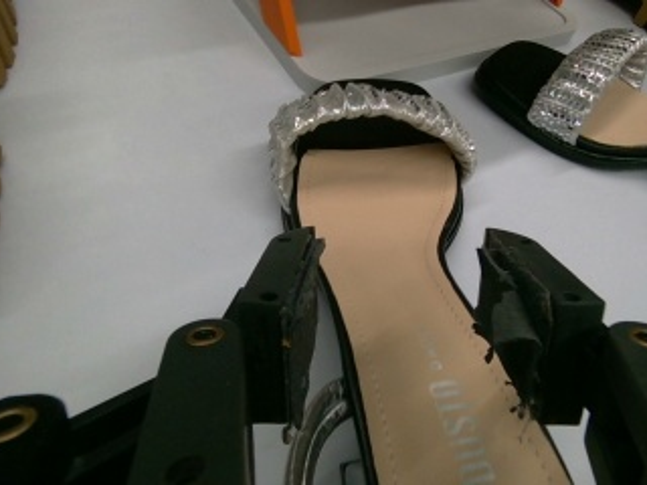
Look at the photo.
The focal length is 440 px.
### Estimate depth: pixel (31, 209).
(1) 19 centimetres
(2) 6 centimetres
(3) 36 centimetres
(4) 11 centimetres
(1)

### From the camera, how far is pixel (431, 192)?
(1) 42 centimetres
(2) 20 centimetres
(2)

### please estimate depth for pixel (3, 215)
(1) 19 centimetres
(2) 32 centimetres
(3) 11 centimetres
(1)

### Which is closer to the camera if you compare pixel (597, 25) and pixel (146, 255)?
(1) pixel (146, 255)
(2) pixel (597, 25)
(1)

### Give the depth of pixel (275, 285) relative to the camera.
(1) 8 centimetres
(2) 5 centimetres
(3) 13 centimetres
(1)

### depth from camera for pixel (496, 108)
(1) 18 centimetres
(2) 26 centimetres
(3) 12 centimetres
(2)

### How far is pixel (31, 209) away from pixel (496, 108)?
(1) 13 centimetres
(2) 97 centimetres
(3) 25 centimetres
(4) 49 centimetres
(3)

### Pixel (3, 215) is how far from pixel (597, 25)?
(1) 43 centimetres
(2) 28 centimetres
(1)

